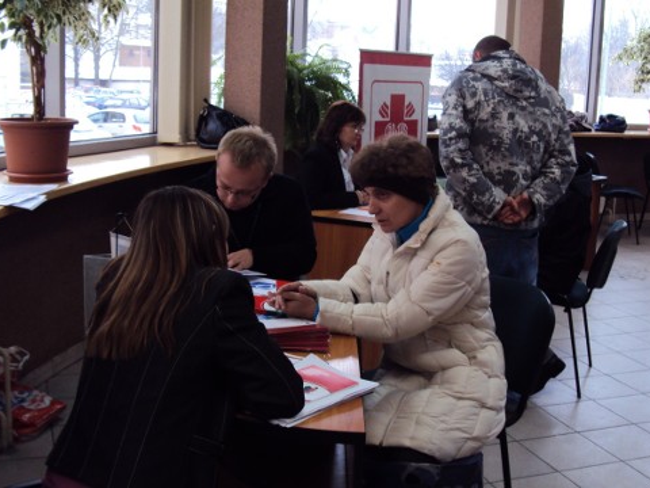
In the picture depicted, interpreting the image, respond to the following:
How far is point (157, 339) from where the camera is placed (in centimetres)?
167

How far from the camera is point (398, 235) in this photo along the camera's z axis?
2426 mm

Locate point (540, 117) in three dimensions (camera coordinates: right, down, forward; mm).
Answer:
(881, -517, 3543)

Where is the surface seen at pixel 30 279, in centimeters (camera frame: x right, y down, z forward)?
(-135, 16, 394)

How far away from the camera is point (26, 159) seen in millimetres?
3464

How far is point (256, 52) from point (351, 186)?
110cm

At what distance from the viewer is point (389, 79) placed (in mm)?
6220

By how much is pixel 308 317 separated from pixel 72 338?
2.41 m

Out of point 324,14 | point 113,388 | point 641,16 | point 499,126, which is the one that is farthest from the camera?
point 641,16

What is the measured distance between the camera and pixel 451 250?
2.28 m

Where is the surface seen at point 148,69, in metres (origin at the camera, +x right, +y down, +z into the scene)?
(-1.14, -1.13, 5.57)

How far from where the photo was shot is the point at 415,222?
238 centimetres

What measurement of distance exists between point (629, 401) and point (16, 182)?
9.69ft

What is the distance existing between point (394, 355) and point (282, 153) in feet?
12.1

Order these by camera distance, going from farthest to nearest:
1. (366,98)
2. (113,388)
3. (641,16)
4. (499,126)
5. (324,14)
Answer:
(641,16)
(324,14)
(366,98)
(499,126)
(113,388)

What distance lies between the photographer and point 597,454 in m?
3.51

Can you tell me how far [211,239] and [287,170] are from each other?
5.90 meters

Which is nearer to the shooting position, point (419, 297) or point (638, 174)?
point (419, 297)

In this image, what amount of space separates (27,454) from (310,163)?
2.37 metres

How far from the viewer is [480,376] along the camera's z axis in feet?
7.37

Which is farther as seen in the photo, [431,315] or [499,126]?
[499,126]

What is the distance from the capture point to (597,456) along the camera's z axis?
11.5 ft

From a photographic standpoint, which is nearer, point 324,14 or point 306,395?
point 306,395
